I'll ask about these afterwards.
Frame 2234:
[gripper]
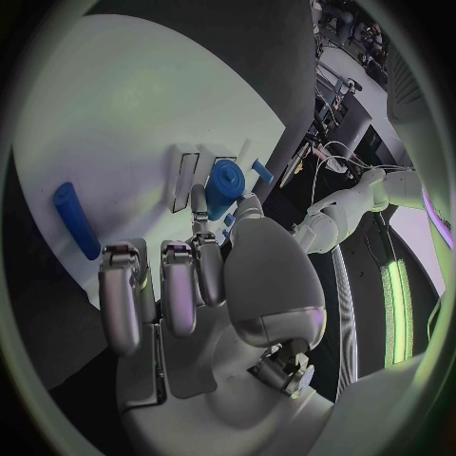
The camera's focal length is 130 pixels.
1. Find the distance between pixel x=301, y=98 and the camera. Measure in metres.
Roughly 0.214m
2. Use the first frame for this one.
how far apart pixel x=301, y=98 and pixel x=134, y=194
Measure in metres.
Roughly 0.367m
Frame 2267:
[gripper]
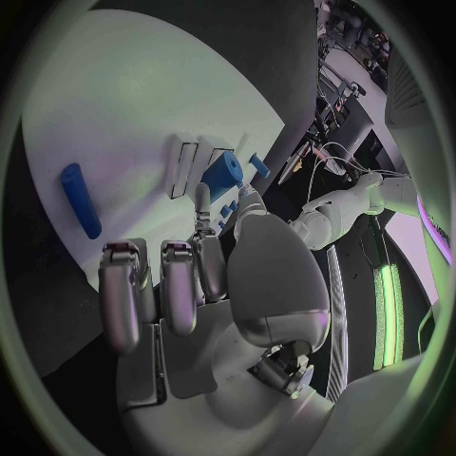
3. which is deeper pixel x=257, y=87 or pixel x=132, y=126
Pixel x=257, y=87
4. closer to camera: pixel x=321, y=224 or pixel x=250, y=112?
Pixel x=250, y=112
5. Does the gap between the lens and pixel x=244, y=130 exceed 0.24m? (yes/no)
No
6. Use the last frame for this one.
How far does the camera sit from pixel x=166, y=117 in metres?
Roughly 0.078m
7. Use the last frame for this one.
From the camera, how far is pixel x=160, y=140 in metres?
Roughly 0.087m
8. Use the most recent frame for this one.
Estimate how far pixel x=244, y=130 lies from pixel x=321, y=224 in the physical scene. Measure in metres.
Roughly 0.263m
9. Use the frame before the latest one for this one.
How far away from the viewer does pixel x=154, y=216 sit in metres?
Roughly 0.122m
